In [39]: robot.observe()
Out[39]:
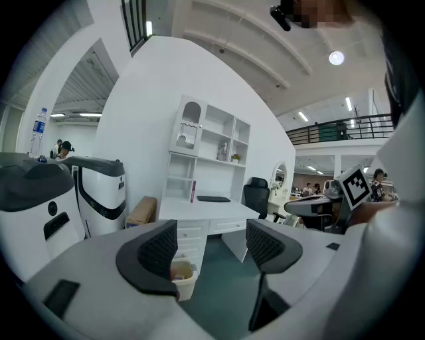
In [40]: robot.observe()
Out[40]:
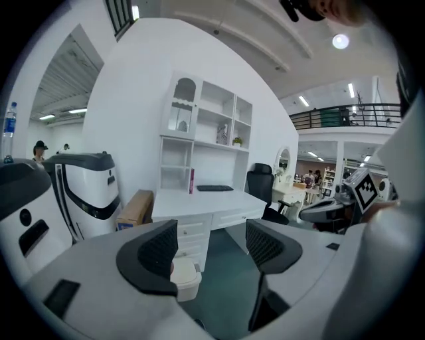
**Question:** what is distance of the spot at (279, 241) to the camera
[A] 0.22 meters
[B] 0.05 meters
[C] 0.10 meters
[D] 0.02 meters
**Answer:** B

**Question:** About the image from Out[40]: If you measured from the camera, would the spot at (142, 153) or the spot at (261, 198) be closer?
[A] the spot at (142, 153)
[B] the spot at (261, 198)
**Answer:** A

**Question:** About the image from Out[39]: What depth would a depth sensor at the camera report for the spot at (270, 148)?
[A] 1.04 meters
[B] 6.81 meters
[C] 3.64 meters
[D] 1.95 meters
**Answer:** D

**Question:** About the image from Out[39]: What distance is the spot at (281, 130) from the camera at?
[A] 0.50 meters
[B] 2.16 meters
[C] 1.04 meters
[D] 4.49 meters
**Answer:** B

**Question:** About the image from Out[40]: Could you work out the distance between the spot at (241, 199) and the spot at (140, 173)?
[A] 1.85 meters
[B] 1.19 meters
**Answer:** B

